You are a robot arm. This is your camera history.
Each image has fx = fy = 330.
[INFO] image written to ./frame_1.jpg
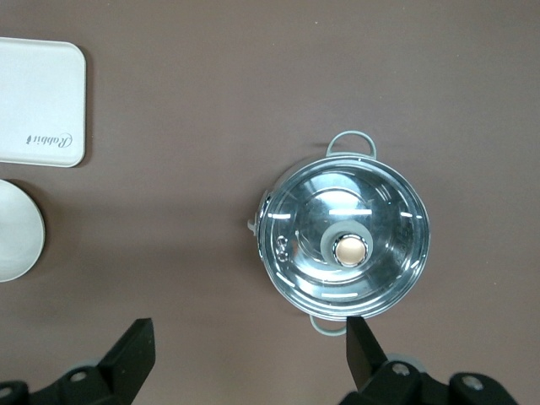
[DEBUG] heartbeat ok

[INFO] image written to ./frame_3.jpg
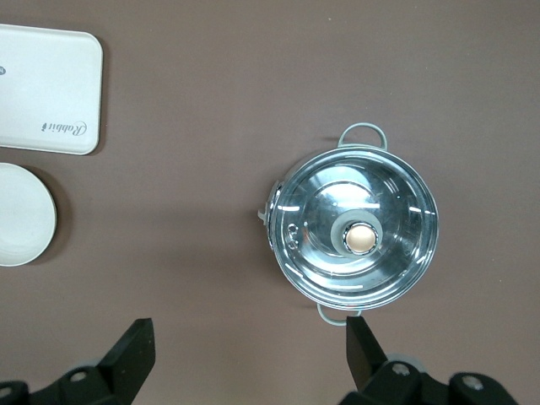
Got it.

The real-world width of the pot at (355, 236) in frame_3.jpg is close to 24.1 cm.
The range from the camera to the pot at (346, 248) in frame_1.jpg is 41.6 cm.
